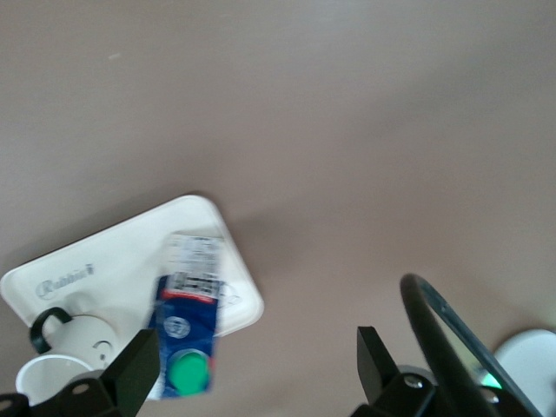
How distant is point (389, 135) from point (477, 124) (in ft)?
0.42

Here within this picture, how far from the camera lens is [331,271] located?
1.681 ft

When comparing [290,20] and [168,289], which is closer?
[168,289]

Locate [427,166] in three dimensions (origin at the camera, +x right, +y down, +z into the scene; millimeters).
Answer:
(209, -61, 473)

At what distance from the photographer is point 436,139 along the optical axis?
1.511ft

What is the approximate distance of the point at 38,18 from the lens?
35.7 cm

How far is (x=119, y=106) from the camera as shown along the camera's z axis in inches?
15.60

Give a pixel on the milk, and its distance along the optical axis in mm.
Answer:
[187,326], 335 mm

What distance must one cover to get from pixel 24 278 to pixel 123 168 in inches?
8.20

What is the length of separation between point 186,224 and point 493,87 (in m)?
0.45

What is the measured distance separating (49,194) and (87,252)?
88 mm

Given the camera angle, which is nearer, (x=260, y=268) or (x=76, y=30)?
(x=76, y=30)

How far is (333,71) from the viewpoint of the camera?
414 millimetres

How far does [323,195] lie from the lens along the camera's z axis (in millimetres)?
468

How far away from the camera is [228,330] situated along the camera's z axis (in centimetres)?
52.0

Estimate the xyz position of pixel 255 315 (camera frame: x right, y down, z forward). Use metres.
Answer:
(-0.037, 0.162, 0.513)

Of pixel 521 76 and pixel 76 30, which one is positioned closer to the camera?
pixel 76 30

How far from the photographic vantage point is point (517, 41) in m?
0.43
